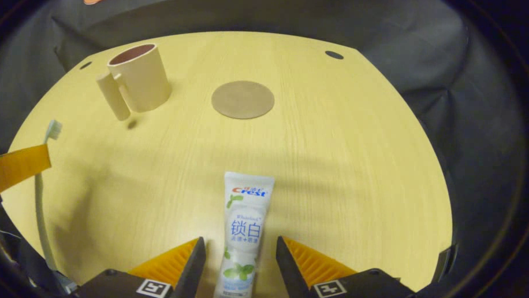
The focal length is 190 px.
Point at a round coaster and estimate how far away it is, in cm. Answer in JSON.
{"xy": [241, 98], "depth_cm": 26.2}
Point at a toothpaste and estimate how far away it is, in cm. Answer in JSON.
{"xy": [249, 188], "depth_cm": 16.4}
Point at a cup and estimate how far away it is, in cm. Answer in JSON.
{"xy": [134, 81], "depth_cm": 20.0}
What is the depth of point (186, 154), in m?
0.204
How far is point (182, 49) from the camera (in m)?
0.390
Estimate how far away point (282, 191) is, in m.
0.181
